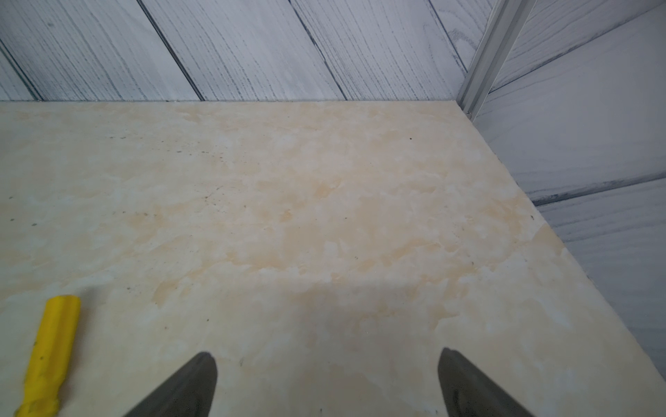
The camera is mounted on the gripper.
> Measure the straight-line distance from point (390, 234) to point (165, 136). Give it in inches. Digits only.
11.5
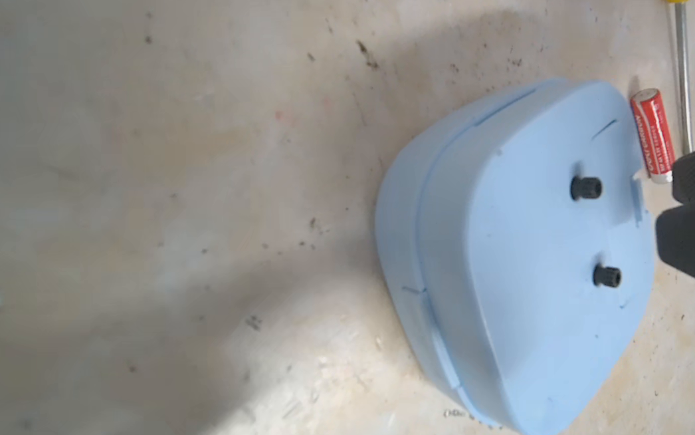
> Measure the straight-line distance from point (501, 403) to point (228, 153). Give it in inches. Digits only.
3.3
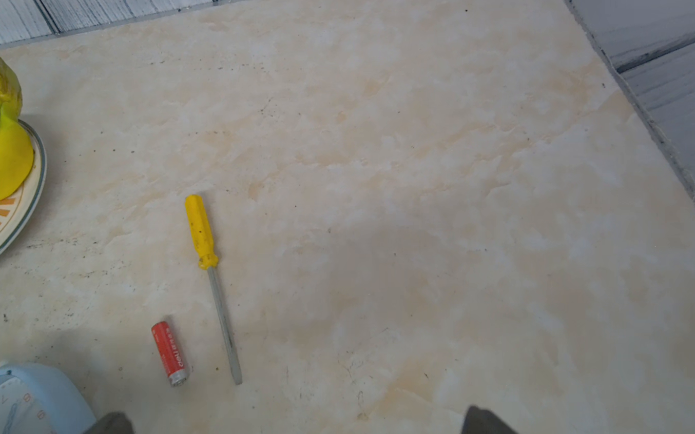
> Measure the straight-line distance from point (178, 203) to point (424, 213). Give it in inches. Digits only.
9.0
